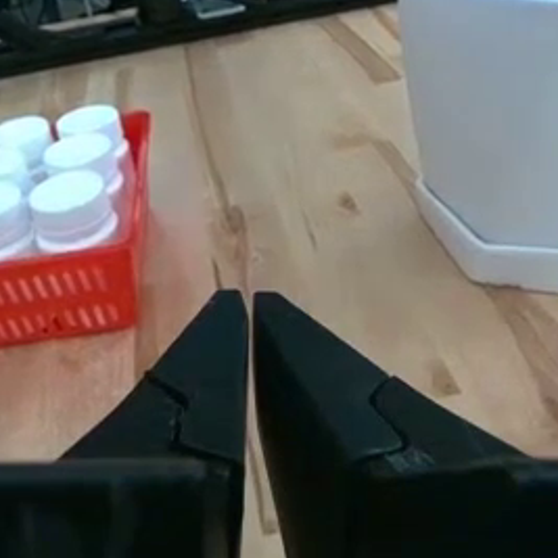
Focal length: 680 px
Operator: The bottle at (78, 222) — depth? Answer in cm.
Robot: Roughly 30.4cm.
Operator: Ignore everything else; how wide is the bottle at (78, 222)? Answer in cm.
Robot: Roughly 3.5cm.
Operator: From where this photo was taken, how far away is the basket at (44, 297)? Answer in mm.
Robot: I'd estimate 315mm.
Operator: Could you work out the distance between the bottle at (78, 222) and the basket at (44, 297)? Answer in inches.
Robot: About 1.6in.
